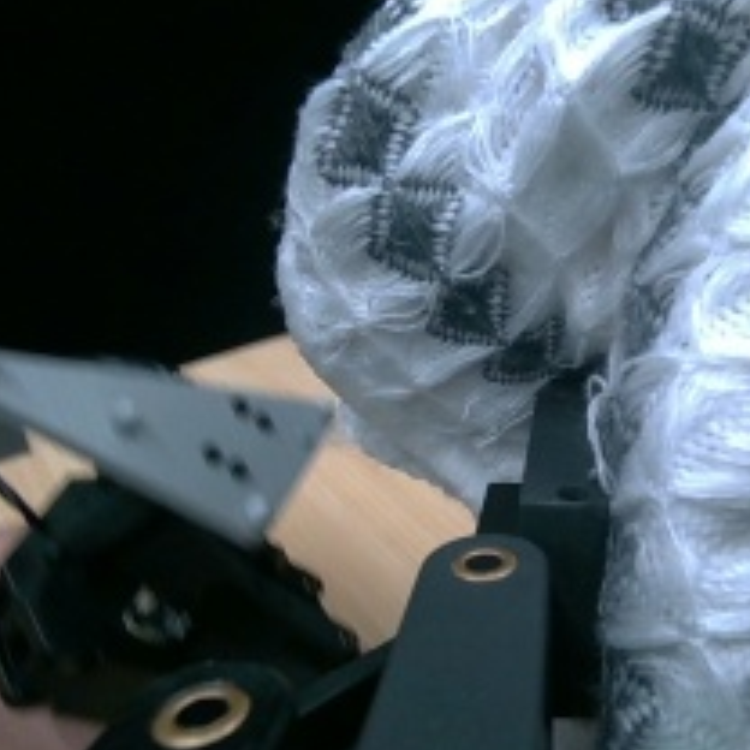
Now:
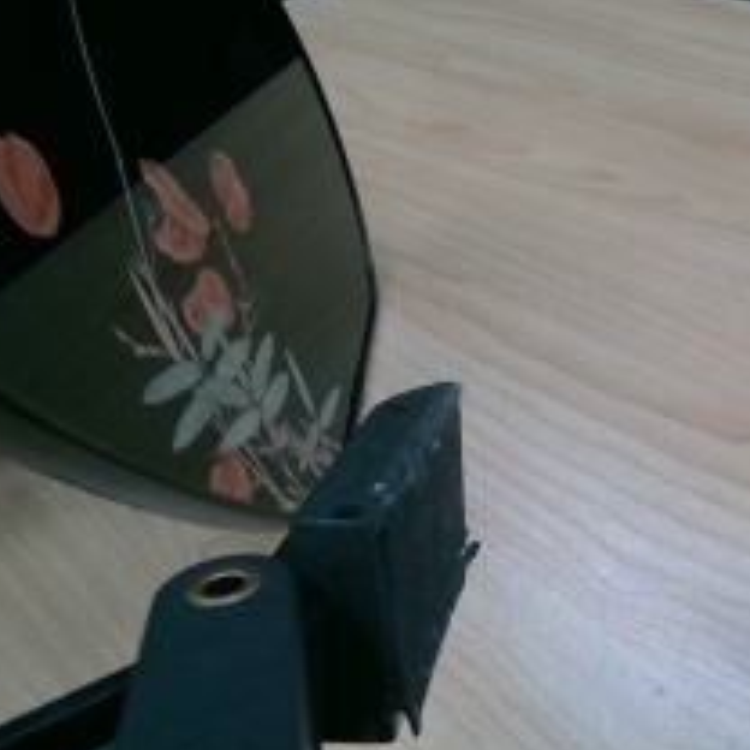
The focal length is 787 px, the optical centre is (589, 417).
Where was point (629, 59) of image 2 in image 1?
out of view
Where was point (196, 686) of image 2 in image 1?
on the gripper
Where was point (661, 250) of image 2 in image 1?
out of view
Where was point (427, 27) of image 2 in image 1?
hidden
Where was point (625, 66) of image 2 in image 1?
out of view
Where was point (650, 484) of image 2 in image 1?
out of view
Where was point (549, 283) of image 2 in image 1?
out of view
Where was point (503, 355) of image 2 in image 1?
out of view
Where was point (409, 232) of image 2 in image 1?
hidden
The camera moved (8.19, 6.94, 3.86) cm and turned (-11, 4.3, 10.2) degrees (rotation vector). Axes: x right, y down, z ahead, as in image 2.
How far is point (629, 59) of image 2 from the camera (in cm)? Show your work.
Match in image 1: out of view, so can't triangulate
Depth by eye ≈ 43.8 cm
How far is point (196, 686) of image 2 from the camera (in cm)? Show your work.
Match in image 1: it moves with the camera, so can't triangulate
Depth by eye ≈ 5.7 cm
